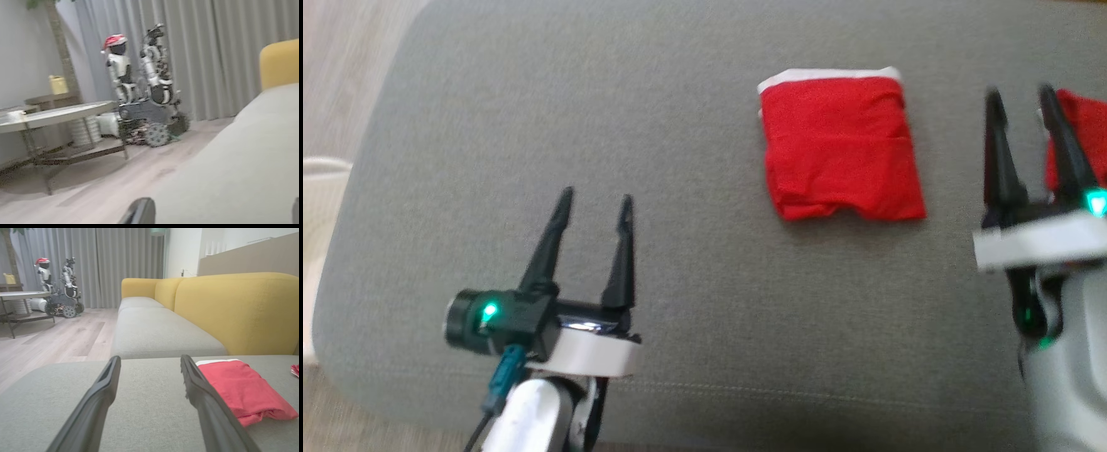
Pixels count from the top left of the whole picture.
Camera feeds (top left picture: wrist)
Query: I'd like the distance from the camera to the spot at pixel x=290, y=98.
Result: Around 6.2 feet.
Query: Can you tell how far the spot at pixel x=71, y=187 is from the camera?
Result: Around 7.7 feet.
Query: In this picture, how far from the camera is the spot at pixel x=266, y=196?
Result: Around 2.1 feet.
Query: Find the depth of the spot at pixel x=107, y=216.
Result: Around 5.6 feet.
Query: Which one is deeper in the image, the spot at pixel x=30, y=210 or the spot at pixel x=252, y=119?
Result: The spot at pixel x=30, y=210.
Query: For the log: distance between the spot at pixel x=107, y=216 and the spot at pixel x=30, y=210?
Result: Around 1.9 feet.
